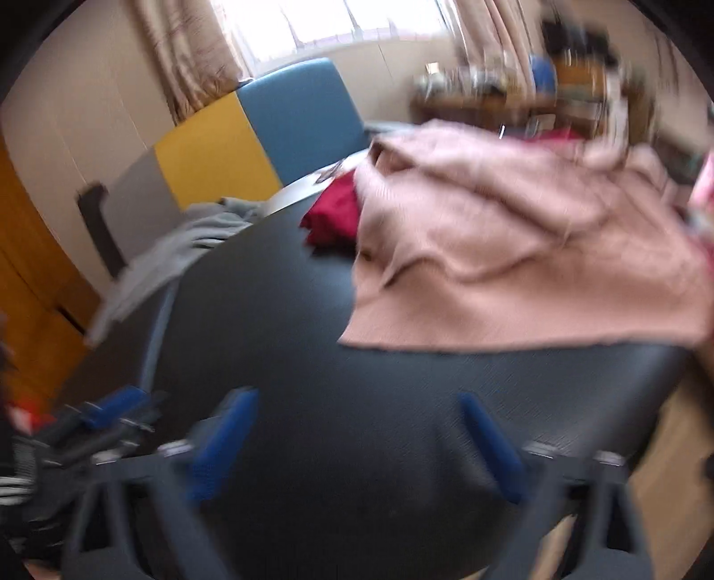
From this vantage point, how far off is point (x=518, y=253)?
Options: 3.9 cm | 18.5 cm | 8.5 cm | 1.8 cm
18.5 cm
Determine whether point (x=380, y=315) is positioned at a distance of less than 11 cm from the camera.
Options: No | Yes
No
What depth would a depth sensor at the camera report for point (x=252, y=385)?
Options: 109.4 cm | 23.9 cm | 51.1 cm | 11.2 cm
23.9 cm
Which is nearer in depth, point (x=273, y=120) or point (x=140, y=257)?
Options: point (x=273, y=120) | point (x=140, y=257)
point (x=273, y=120)
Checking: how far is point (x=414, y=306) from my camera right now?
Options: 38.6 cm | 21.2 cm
21.2 cm
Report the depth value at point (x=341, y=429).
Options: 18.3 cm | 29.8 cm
18.3 cm
